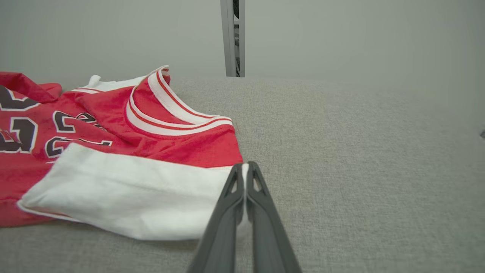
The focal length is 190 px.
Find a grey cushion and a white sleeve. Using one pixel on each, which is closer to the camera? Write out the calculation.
Grey cushion: pixel (368, 156), depth ~ 19.8 cm
White sleeve: pixel (147, 198), depth ~ 11.5 cm
Compare the depths: 11.5 < 19.8
Closer to the camera: white sleeve
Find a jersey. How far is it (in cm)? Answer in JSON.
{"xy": [123, 118], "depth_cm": 22.2}
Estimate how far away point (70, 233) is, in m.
0.138
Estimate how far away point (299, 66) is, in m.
0.625
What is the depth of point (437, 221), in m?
0.147
